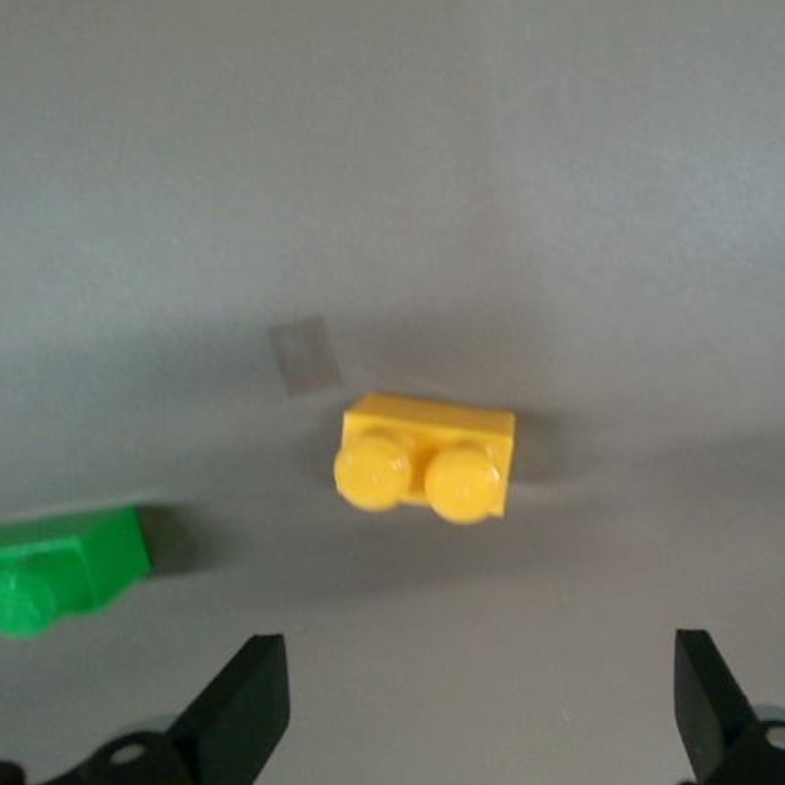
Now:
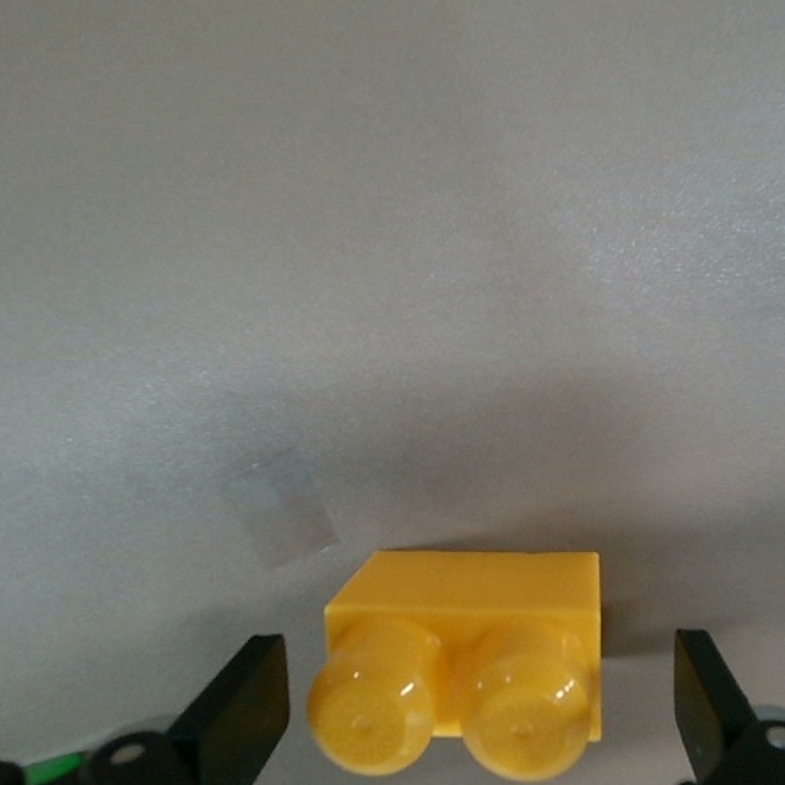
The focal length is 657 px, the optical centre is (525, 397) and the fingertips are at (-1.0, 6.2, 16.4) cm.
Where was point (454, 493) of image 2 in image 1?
[427, 362]
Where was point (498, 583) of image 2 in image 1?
[451, 418]
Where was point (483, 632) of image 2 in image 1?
[441, 441]
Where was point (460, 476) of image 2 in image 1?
[432, 352]
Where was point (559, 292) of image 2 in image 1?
[516, 241]
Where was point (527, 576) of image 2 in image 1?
[469, 417]
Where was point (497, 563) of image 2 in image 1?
[449, 409]
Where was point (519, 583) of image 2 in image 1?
[464, 420]
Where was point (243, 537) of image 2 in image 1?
[276, 371]
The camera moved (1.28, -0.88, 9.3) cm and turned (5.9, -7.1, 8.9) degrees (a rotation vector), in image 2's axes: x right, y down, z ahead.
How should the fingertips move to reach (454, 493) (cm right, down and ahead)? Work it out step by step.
In image 1: (427, 362)
Lens distortion: small
With the camera's turn undone = (427, 362) rotated by (-5.9, 7.1, -8.9) degrees = (510, 439)
Disparity in x = 510 − 454 = 56 px
Pixels from centre = 510 − 525 = -15 px
Depth = (focal length × move right − pixels from centre × move ahead) / disparity = (657 × 1.28 − (-15) × 9.3) / 56 = (840.96 − (-139.5)) / 56 = 980.46 / 56 = 17.5 cm
Right of the camera = (x − centre x) × depth / focal length = (454 − 525) × 17.5 / 657 = -1.9 cm
Down from the camera = (y − centre y) × depth / focal length = (493 − 397) × 17.5 / 657 = 2.6 cm
From the fingertips = (right, down, depth) − fingertips = (-1.9, 2.6, 17.5) − (-1.0, 6.2, 16.4) = (-0.9, -3.6, 1.1) cm
Between the fingers? no
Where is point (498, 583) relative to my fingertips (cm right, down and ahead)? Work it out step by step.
In image 1: (451, 418)
Lens distortion: small
With the camera's turn undone = (451, 418) rotated by (-5.9, 7.1, -8.9) degrees = (542, 491)
Disparity in y = 491 − 583 = -92 px
Pixels from centre = 491 − 397 = 94 px
Depth = (focal length × move down − pixels from centre × move ahead) / disparity = (657 × (-0.88) − 94 × 9.3) / (-92) = (-578.16 − 874.2) / (-92) = -1452.36 / (-92) = 15.8 cm
Right of the camera = (x − centre x) × depth / focal length = (498 − 525) × 15.8 / 657 = -0.6 cm
Down from the camera = (y − centre y) × depth / focal length = (583 − 397) × 15.8 / 657 = 4.5 cm
From the fingertips = (right, down, depth) − fingertips = (-0.6, 4.5, 15.8) − (-1.0, 6.2, 16.4) = (0.4, -1.7, -0.6) cm
Between the fingers? maybe
